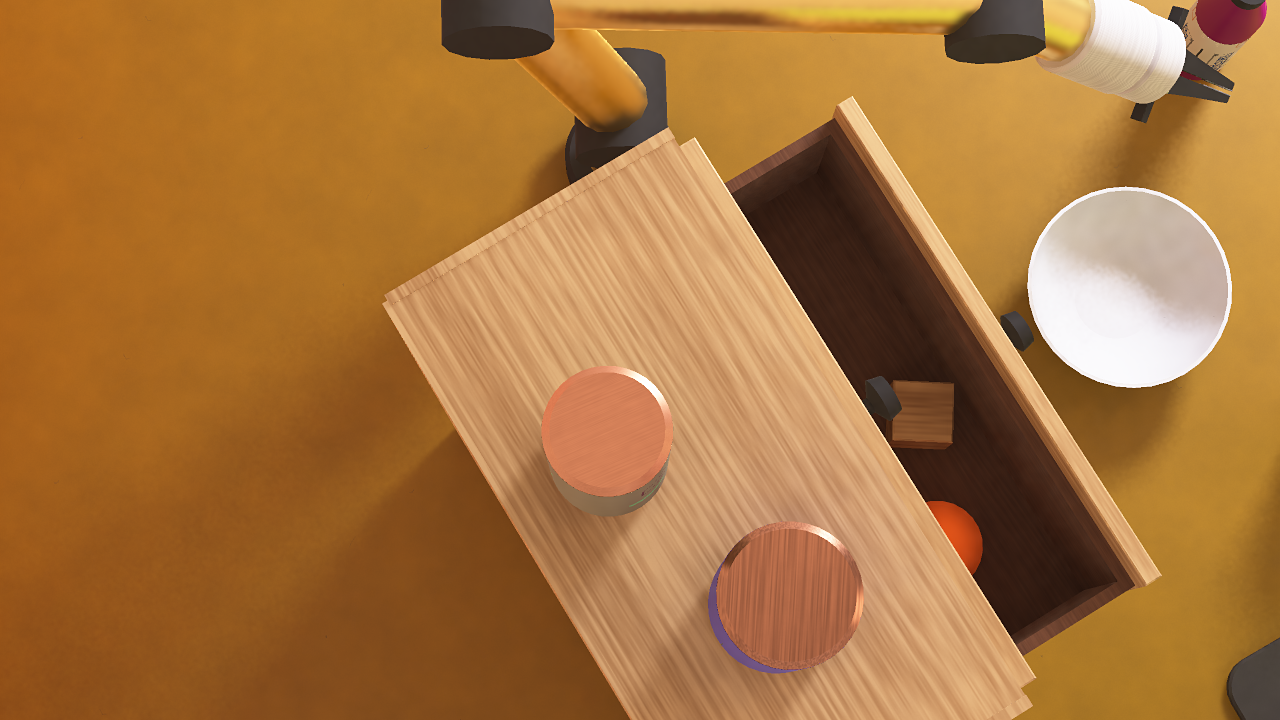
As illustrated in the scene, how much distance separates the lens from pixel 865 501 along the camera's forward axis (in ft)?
3.949

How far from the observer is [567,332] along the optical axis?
1.217 metres

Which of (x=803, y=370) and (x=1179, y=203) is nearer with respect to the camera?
(x=803, y=370)

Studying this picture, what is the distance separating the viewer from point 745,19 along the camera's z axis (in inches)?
55.62

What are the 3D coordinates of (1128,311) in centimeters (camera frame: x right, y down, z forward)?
(40.2, -4.0, 179.1)

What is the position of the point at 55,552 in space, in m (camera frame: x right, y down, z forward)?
(-0.471, 0.155, 1.756)

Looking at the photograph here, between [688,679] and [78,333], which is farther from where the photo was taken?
[78,333]

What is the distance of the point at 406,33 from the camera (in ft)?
5.995

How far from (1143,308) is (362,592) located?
2.226 feet

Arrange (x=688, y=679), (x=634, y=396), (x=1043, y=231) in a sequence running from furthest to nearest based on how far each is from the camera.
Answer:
1. (x=1043, y=231)
2. (x=688, y=679)
3. (x=634, y=396)

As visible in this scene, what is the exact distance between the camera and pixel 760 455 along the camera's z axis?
120.7cm

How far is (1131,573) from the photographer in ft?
4.467

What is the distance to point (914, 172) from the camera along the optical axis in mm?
1812

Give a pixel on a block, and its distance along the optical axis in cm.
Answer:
(922, 415), 144.8 cm

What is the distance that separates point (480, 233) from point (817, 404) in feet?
2.116

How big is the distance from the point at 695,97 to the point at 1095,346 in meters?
0.389

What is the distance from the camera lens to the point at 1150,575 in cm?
134.6

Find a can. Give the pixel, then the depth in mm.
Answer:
[786, 598], 1085 mm

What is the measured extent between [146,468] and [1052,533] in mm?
743
